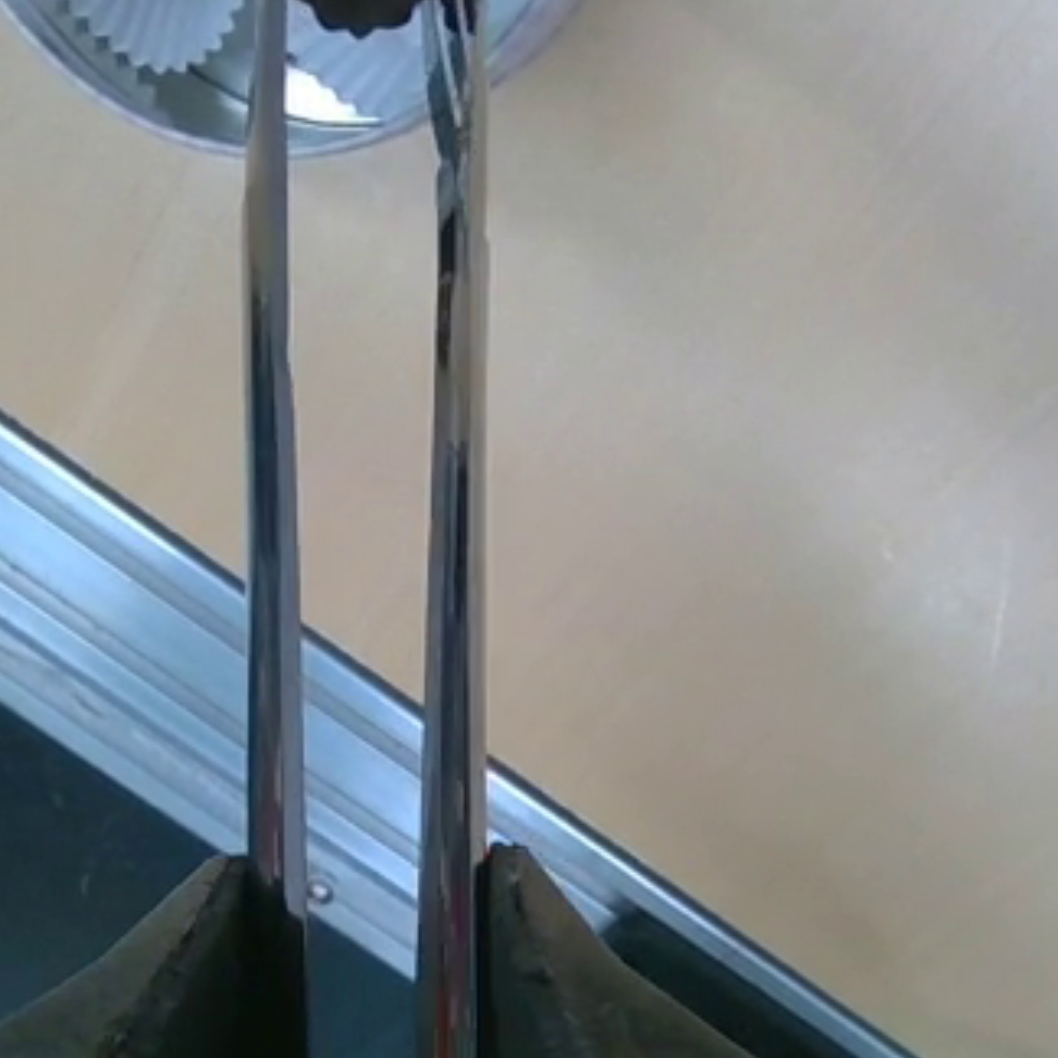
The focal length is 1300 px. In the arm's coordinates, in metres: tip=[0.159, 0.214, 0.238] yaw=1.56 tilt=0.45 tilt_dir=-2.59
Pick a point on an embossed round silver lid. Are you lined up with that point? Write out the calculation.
Embossed round silver lid: pixel (138, 1)
Where the gripper would land: (602, 406)
Error right in the picture ≈ -0.100 m
Error up in the picture ≈ 0.092 m
Picture right, in the arm's axes = (cos(yaw), sin(yaw)) = (cos(1.56), sin(1.56)) = (0.011, 1.000)
Picture up, in the arm's axes = (-sin(yaw), cos(yaw)) = (-1.000, 0.011)
Move = error right × picture right + error up × picture up = -0.100 × (0.011, 1.000) + 0.092 × (-1.000, 0.011) = (-0.093, -0.099) m
New position = tip + move = (0.159, 0.214) + (-0.093, -0.099) = (0.066, 0.115) m
Distance to move = √((-0.093)² + (-0.099)²) = 0.136 m
Lined up (within 0.02 m)? 0.136 ≥ 0.02, so no
